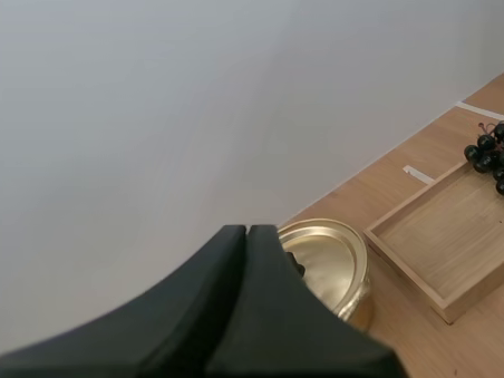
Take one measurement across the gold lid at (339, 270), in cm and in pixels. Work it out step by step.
Real span: about 13.5 cm
Opposite edges: (308, 220), (370, 319)
Span in pixels = sqrt((370 - 308)^2 + (319 - 220)^2) = 117 px
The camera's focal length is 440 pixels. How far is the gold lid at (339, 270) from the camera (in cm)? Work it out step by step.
Distance = focal length * real span / span in pixels = 440 * 13.5 / 117 = 50.8 cm
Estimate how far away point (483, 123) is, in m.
0.674
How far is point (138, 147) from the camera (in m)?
0.564
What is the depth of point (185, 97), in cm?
56.8
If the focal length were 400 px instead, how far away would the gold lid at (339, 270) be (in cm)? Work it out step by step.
Distance = focal length * real span / span in pixels = 400 * 13.5 / 117 = 46.2 cm
